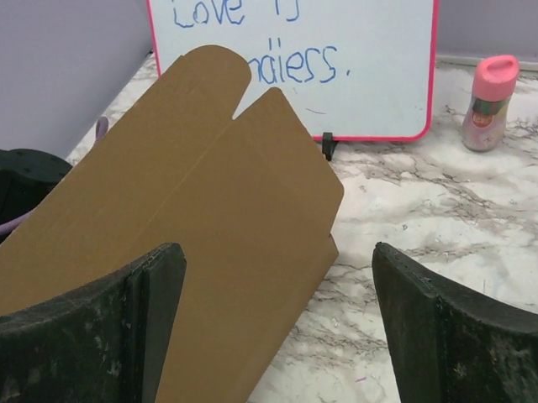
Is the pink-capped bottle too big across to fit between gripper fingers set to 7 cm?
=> no
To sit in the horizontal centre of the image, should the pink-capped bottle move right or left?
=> left
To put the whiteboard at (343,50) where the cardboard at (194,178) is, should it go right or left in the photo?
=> left
